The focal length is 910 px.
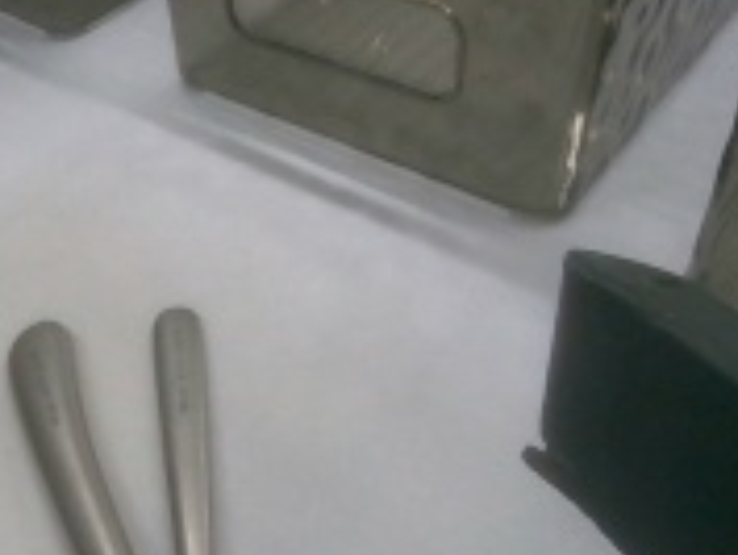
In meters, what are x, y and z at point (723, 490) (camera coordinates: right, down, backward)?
(0.029, 0.018, -0.084)

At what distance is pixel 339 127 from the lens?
29.9 centimetres

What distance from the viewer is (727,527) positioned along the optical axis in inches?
3.31

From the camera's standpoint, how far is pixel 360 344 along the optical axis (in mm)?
246

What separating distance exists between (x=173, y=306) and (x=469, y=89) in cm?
10.2

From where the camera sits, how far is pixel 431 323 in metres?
0.253

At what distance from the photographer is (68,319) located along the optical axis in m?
0.249

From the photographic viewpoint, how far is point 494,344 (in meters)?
0.248

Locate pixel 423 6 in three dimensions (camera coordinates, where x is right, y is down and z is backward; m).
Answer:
(0.014, -0.073, -0.250)

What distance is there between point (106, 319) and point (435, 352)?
9.1 centimetres

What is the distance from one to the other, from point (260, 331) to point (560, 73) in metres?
0.102

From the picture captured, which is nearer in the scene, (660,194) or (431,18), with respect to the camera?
(431,18)

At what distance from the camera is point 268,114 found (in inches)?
12.53

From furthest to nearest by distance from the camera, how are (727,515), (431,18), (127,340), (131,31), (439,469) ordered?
(131,31) > (431,18) > (127,340) > (439,469) > (727,515)

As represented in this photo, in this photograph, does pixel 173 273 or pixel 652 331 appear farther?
pixel 173 273

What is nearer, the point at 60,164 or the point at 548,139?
the point at 548,139

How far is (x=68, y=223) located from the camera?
0.909 ft

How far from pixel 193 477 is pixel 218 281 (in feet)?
0.222

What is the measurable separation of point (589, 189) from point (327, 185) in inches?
3.09

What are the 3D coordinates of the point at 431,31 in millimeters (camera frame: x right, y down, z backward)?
(17, -73, -275)

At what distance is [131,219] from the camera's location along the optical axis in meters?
0.280

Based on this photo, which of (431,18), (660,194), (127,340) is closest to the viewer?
(127,340)
